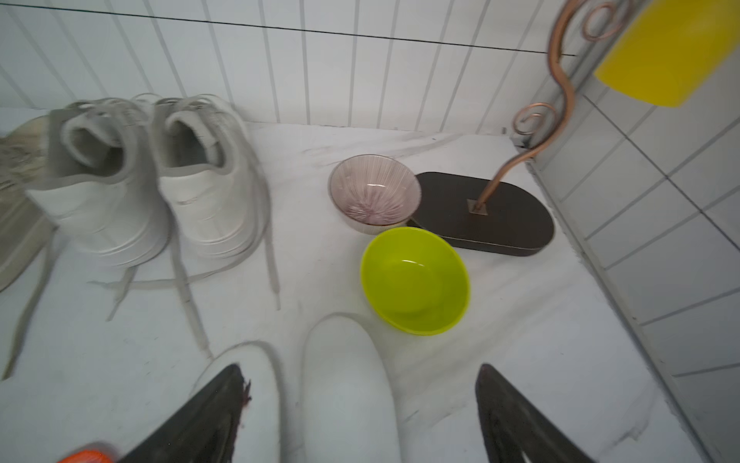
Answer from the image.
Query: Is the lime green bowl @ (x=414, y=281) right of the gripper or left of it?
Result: From what I can see, right.
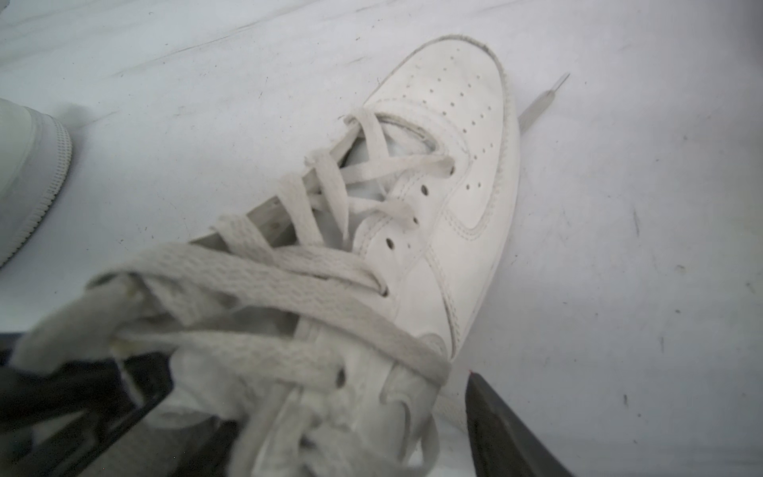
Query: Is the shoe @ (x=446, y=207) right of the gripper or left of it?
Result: From what I can see, right.
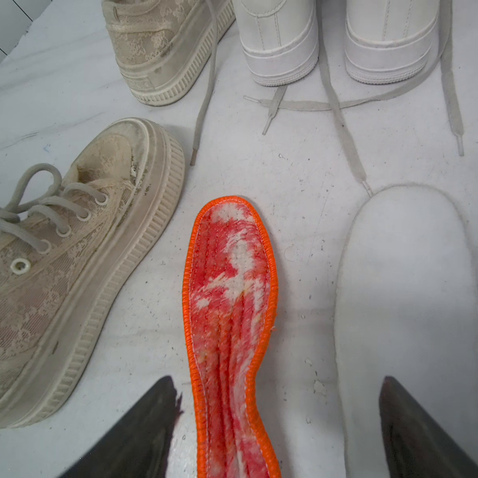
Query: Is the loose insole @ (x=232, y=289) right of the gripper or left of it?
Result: From what I can see, left.
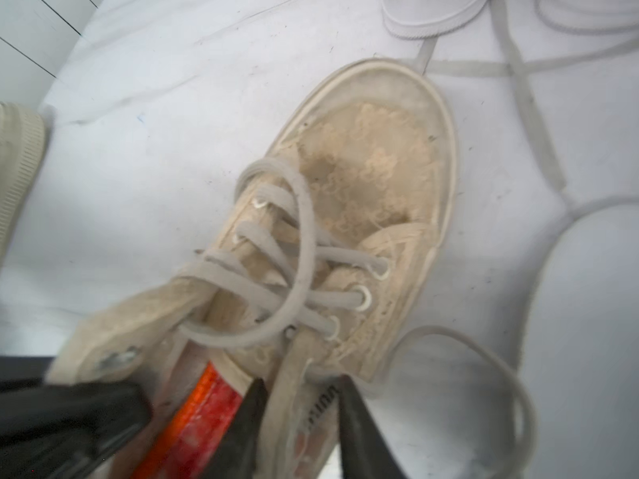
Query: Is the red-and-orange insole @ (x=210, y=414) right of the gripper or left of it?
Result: From what I can see, left.
